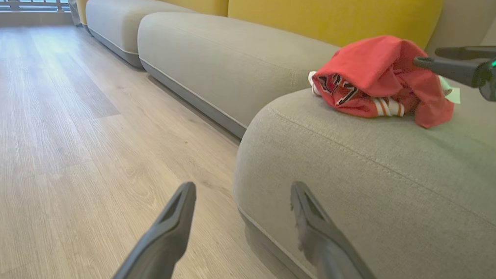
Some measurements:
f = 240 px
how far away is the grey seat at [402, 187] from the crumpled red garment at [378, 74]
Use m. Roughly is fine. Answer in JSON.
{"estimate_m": 0.15}
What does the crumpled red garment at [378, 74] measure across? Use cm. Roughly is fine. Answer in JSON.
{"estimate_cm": 11}
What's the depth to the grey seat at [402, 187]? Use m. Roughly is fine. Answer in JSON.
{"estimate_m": 0.27}
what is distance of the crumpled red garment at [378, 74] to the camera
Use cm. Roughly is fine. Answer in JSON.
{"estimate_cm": 31}
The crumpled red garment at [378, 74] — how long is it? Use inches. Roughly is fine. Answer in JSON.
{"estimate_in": 6}
